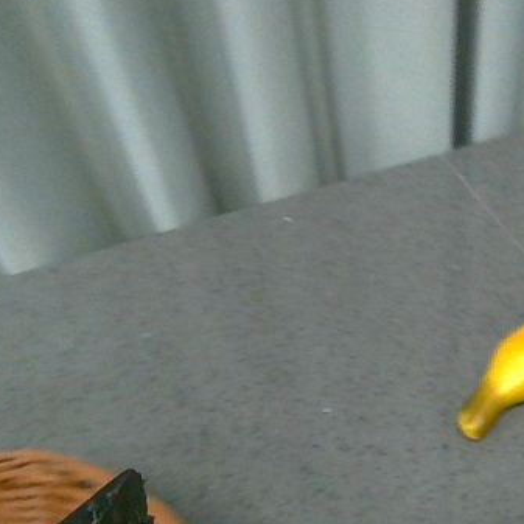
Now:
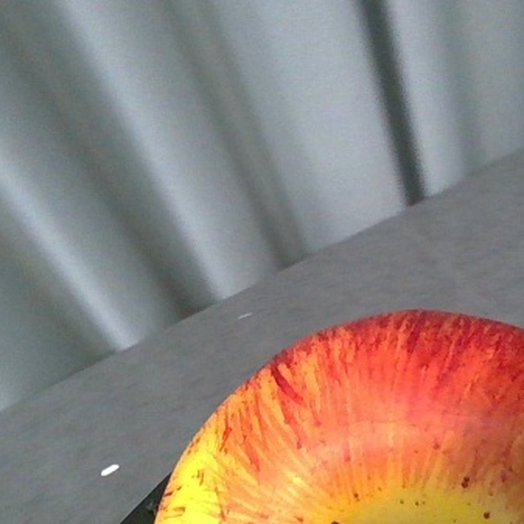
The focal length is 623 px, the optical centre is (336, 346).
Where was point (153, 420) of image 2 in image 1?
[192, 297]
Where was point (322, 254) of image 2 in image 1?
[367, 177]
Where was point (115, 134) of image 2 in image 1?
[201, 16]
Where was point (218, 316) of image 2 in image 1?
[260, 216]
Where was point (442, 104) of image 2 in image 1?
[507, 55]
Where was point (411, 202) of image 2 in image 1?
[456, 145]
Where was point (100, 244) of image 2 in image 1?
[165, 122]
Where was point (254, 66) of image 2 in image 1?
out of view
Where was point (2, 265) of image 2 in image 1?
[64, 124]
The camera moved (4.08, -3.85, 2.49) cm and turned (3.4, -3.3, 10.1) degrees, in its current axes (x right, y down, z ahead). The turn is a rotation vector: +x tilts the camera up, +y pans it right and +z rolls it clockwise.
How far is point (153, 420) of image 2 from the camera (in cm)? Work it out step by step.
Same point in image 1: (192, 297)
Lens distortion: small
Corrected for the turn = (192, 297) rotated by (-3.4, 3.3, -10.1) degrees = (226, 357)
Disparity in x = 226 - 153 = 73 px
Pixels from centre = 226 - 336 = -110 px
Depth = (focal length * move right - pixels from centre * move ahead) / disparity = (623 * 4.08 - (-110) * 2.49) / 73 = (2541.84 - (-273.9)) / 73 = 2815.74 / 73 = 38.6 cm
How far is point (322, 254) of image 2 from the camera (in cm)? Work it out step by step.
Same point in image 1: (367, 177)
Lens distortion: small
Corrected for the turn = (367, 177) rotated by (-3.4, 3.3, -10.1) degrees = (376, 210)
Disparity in x = 376 - 322 = 54 px
Pixels from centre = 376 - 336 = 40 px
Depth = (focal length * move right - pixels from centre * move ahead) / disparity = (623 * 4.08 - 40 * 2.49) / 54 = (2541.84 - 99.6) / 54 = 2442.24 / 54 = 45.2 cm
